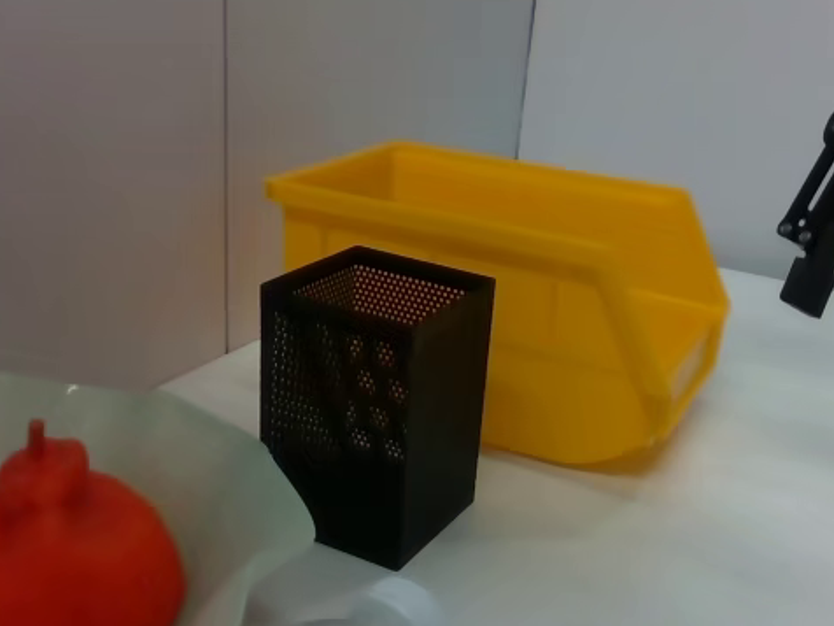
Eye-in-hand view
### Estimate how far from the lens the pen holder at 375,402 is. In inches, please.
about 16.1 in

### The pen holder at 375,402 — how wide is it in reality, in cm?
about 9.5 cm

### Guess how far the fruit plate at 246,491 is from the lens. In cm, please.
about 39.8 cm

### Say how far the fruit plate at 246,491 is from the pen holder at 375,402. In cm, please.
about 5.9 cm

